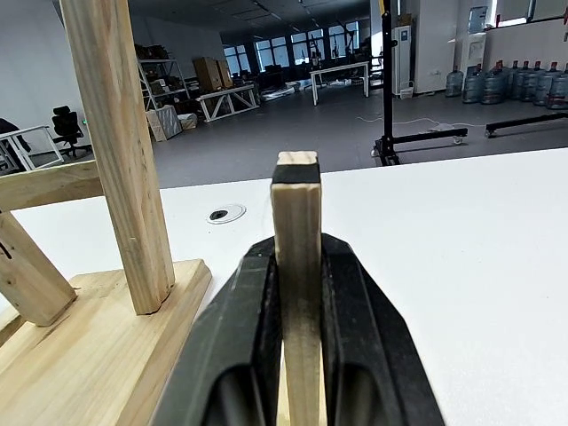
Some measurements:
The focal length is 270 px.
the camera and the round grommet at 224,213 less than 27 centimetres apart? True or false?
false
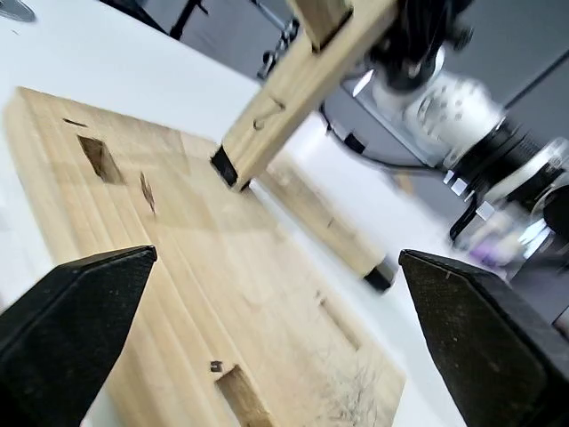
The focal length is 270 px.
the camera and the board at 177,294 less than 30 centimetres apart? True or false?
true
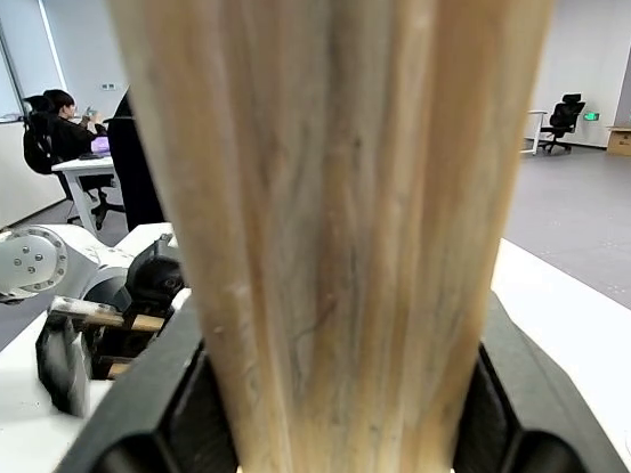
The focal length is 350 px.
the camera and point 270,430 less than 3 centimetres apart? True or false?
false
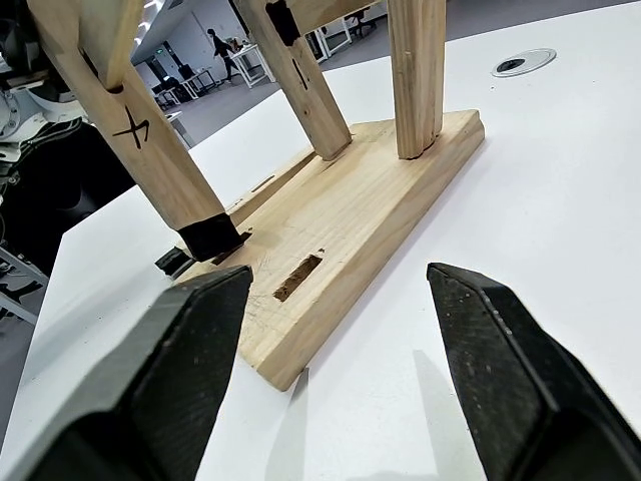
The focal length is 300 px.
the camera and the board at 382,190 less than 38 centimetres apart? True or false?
true
